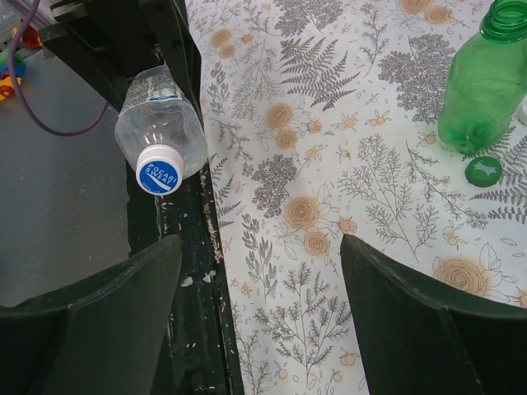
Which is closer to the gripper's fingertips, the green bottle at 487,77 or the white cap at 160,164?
the white cap

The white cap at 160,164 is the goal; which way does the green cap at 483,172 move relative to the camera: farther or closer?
closer

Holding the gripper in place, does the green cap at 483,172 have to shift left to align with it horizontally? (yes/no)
yes

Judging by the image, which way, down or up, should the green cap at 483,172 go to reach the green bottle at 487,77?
up

